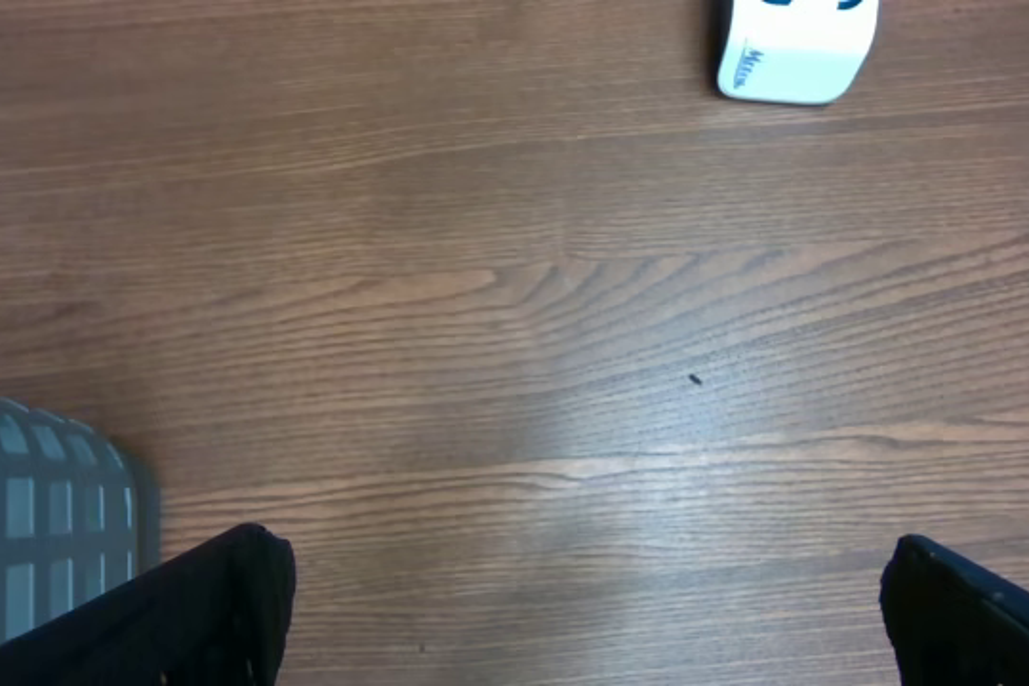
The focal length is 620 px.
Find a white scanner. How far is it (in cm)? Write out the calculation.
Pixel: (799, 40)
Endpoints: (723, 52), (867, 52)
Span in pixels = 867 - 723 = 144 px
True span: about 8.9 cm
Distance from the camera = focal length * true span / span in pixels = 620 * 8.9 / 144 = 38.3 cm
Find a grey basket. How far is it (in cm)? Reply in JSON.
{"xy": [63, 496], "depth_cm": 26.1}
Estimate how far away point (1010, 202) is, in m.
0.418
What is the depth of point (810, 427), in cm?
37.7
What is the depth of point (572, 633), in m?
0.346
